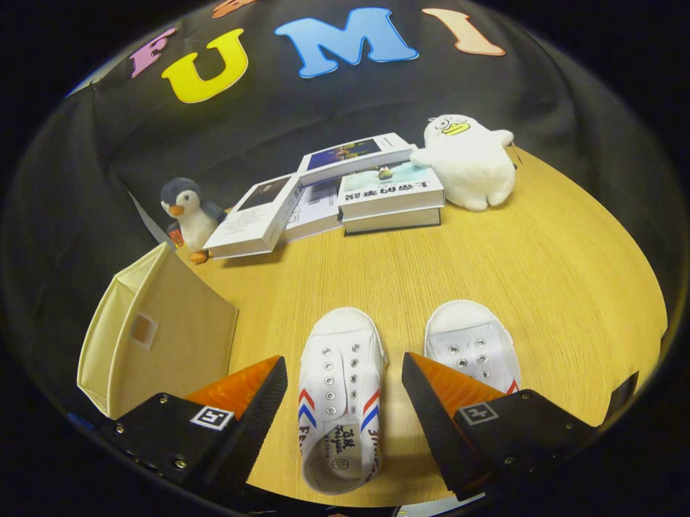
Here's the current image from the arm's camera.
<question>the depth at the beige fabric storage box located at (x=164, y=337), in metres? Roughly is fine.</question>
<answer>About 0.20 metres</answer>
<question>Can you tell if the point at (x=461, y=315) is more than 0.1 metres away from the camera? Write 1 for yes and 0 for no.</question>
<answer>1</answer>
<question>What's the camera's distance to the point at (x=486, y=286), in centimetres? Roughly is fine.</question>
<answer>About 26 centimetres</answer>
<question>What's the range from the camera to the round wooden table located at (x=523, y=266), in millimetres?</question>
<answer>About 253 millimetres</answer>
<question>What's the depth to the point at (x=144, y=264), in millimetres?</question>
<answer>About 257 millimetres</answer>
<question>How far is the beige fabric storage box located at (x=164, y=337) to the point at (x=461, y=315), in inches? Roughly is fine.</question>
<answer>About 13 inches</answer>
